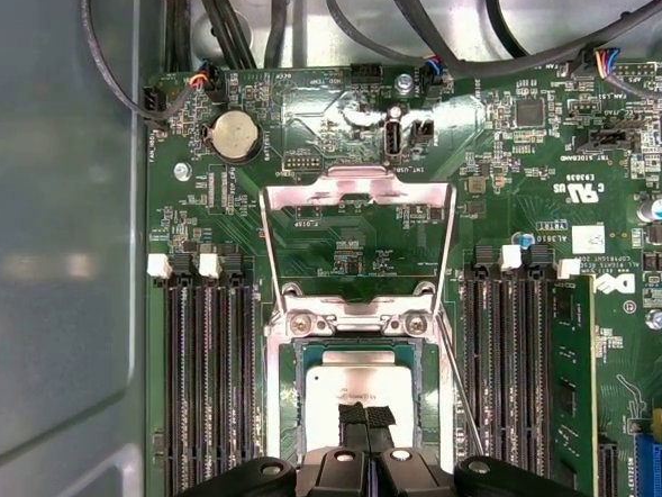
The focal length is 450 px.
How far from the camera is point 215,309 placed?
185 millimetres

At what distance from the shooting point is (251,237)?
189 millimetres

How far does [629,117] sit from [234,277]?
174 mm

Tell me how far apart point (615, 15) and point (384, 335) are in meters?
0.17

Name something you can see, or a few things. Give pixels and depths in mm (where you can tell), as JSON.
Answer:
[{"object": "round coin battery", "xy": [233, 136], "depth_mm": 185}, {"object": "cpu cover", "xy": [274, 238]}]

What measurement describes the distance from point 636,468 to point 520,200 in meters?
0.12

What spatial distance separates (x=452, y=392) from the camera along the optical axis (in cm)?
17.8

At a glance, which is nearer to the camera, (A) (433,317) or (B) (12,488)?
(B) (12,488)

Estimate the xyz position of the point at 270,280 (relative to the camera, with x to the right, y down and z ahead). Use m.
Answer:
(-0.025, 0.013, 0.187)

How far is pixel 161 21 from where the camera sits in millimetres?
207

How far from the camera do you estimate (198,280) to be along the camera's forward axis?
0.601ft

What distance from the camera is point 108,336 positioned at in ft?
0.55

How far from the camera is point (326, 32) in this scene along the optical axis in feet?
0.67

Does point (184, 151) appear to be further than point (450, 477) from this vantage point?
Yes

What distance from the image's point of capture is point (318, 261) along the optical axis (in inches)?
7.32

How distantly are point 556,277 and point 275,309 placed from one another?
0.11 m

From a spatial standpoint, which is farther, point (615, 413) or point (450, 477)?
point (615, 413)

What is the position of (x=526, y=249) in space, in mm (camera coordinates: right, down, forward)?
(75, 0, 168)
